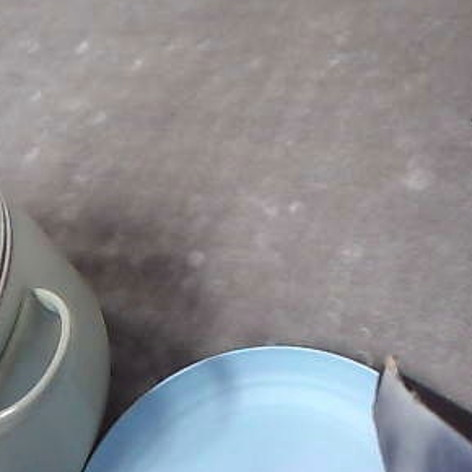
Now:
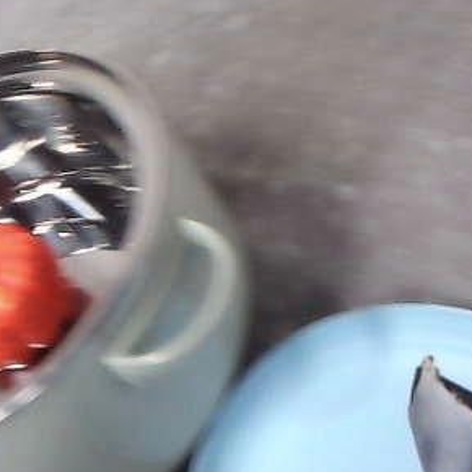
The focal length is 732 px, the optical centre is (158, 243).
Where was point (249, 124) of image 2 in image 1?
[113, 206]
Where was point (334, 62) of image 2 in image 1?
[183, 146]
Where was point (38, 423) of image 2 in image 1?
out of view
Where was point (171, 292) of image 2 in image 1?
[23, 355]
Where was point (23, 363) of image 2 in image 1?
out of view
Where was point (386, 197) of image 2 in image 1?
[231, 260]
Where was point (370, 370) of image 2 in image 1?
[222, 414]
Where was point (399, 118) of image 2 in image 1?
[239, 190]
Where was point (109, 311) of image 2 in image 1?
out of view
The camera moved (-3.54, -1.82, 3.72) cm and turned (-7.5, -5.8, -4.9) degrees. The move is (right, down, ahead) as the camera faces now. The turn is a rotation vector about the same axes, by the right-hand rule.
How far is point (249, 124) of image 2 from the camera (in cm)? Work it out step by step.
Same point in image 1: (113, 206)
Lens distortion: small
With the camera's turn undone = (113, 206) rotated by (7.5, 5.8, 4.9) degrees = (195, 108)
Parallax in x = 195 - 249 = -54 px
Pixels from centre = 195 - 158 = 37 px
Depth = (focal length * move right - pixels from centre * move ahead) / parallax = (732 * (-3.54) - 37 * 3.72) / (-54) = (-2591.28 - 137.64) / (-54) = -2728.92 / (-54) = 50.5 cm
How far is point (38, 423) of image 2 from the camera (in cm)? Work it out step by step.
Same point in image 1: out of view, so can't triangulate
Depth by eye: about 28.5 cm
